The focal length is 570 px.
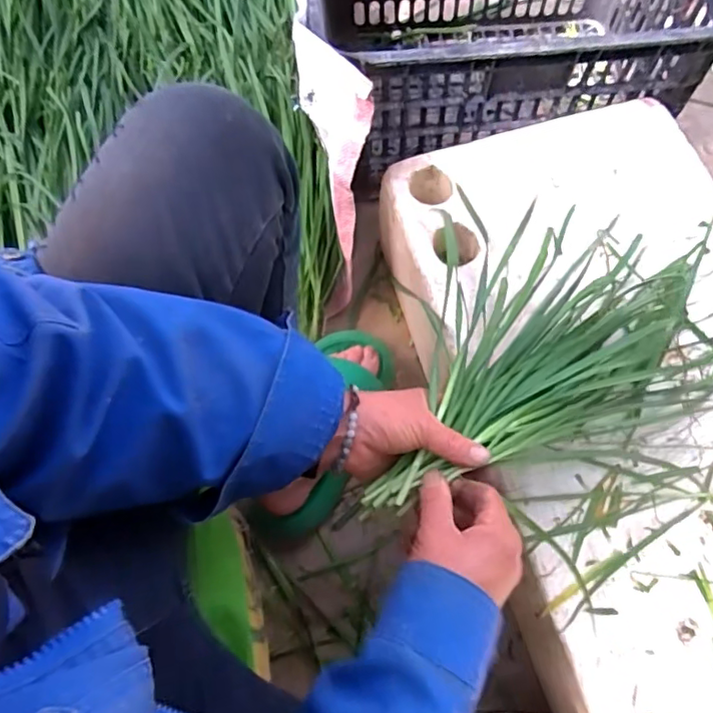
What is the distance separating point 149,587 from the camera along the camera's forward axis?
387 millimetres

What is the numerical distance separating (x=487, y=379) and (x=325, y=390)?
14.9cm

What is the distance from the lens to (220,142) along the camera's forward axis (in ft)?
1.225

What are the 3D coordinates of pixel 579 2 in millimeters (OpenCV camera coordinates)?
(367, -580, 888)

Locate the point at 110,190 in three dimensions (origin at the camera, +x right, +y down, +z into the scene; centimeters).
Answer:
(-16.0, -10.9, 38.4)

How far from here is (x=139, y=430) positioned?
328 mm

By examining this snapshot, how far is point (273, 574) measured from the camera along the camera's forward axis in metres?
0.681

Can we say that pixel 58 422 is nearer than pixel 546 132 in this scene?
Yes

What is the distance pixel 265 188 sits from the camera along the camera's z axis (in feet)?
1.269

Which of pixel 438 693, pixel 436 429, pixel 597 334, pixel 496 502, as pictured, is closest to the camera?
pixel 438 693

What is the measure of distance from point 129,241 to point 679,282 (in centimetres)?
51.4

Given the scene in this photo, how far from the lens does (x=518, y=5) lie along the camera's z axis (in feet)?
2.953

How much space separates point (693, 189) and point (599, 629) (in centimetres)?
48.2

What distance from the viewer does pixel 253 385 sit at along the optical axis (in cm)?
37.6

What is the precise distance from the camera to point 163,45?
75.9 centimetres

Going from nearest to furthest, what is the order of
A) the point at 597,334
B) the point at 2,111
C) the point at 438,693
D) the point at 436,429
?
the point at 438,693 → the point at 436,429 → the point at 597,334 → the point at 2,111

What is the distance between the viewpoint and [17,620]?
29.1 cm

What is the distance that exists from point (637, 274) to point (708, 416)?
15.7 centimetres

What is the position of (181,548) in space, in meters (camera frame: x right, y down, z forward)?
(-0.121, 0.135, 0.413)

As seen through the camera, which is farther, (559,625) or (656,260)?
(656,260)

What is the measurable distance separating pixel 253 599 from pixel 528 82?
63.4 centimetres

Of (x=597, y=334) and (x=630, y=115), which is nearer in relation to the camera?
(x=597, y=334)

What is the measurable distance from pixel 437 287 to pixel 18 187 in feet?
1.702
